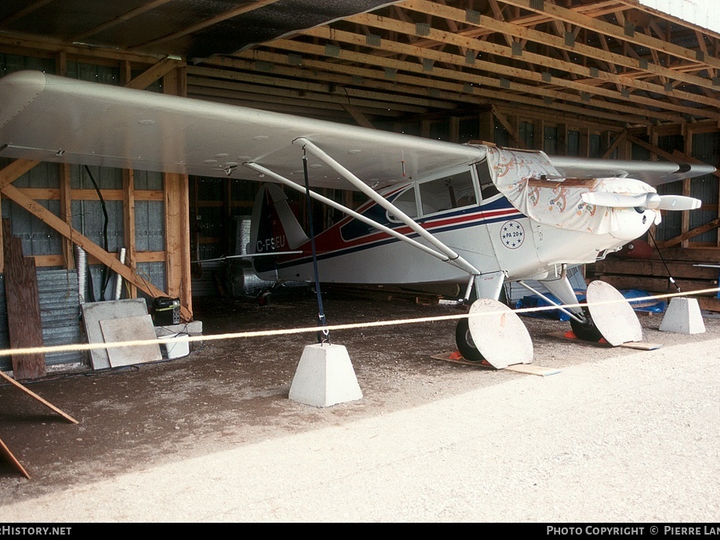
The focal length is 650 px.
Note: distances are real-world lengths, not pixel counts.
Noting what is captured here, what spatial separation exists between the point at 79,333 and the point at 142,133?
267 cm

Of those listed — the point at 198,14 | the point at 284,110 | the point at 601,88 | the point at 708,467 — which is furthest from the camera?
the point at 284,110

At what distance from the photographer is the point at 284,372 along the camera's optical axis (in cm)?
690

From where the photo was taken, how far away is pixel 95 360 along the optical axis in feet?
23.1

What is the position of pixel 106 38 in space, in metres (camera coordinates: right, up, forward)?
(-2.63, 2.41, 6.80)

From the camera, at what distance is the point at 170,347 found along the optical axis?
25.0ft

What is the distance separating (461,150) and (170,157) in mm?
3219

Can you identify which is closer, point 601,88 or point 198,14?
point 198,14

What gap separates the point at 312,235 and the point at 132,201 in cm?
272

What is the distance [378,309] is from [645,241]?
633 centimetres

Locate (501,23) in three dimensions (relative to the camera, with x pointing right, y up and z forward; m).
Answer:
(1.56, 2.72, 7.18)

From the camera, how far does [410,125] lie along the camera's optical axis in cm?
1399

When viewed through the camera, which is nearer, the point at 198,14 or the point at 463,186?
the point at 198,14

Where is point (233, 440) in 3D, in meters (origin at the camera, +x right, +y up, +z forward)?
(-0.88, -1.19, 4.57)

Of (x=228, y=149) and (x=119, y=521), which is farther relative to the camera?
(x=228, y=149)

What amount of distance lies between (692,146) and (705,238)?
2004 mm

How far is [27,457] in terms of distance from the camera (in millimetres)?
4256

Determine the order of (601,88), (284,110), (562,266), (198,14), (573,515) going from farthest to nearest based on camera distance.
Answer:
1. (284,110)
2. (601,88)
3. (562,266)
4. (198,14)
5. (573,515)

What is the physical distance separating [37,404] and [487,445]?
3.85 metres

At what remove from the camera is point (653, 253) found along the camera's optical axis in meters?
13.5

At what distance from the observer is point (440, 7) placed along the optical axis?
263 inches

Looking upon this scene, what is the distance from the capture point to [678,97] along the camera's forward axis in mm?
10842

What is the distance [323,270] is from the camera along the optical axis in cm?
1081
